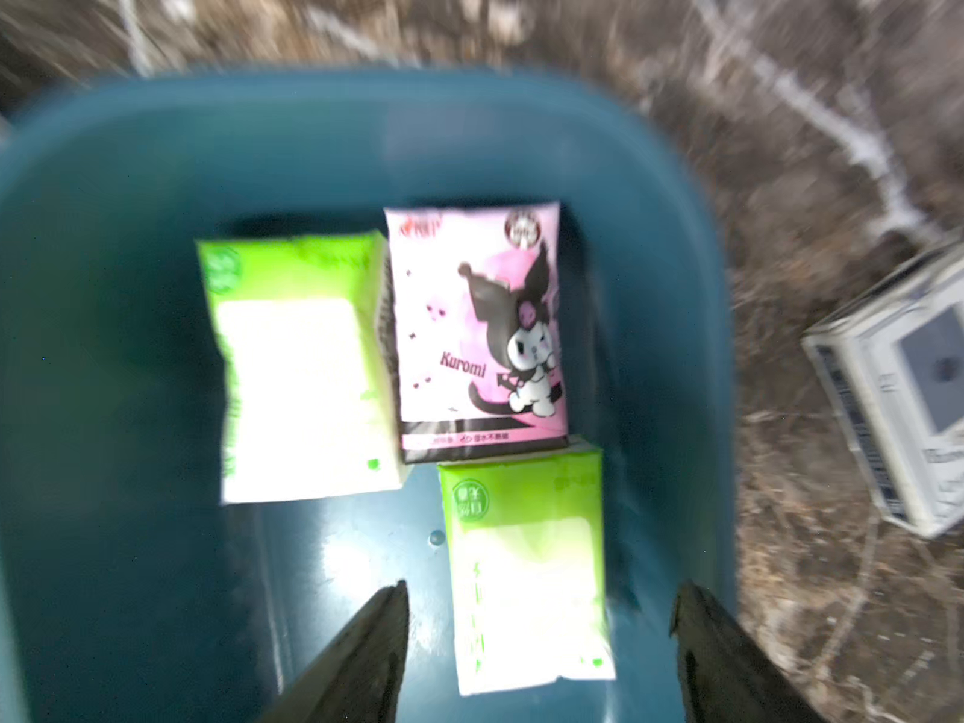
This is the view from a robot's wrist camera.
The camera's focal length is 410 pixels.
**Question:** If the pink pack seen at column 476, row 262 were moved slightly leftward in the frame, would it get farther from the green pack seen at column 295, row 292 in the image?
**Answer:** No

**Question:** Once the picture is given a quarter turn to the left, is the pink pack seen at column 476, row 262 positioned lower or higher than the green pack seen at column 295, row 292?
**Answer:** Higher

